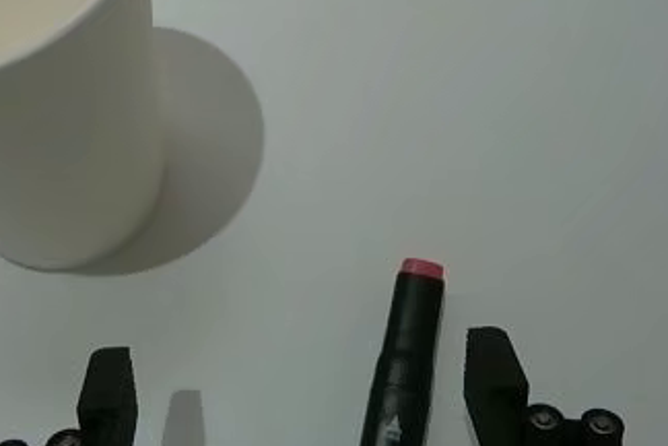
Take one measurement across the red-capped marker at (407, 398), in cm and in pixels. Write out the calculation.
Physical size ≈ 1.5 cm
Opposite edges: (372, 392), (429, 402)
Size in the image = √((429 - 372)² + (402 - 392)²) = 58 px
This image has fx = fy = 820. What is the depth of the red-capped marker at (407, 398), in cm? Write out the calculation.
Distance from the camera = focal length × physical size / size in the image = 820 × 1.5 / 58 = 21.2 cm
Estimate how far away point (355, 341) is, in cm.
22.9
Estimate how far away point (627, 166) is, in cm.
25.3
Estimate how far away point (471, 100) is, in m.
0.267
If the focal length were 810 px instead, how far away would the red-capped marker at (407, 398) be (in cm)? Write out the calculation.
Distance from the camera = focal length × physical size / size in the image = 810 × 1.5 / 58 = 20.9 cm
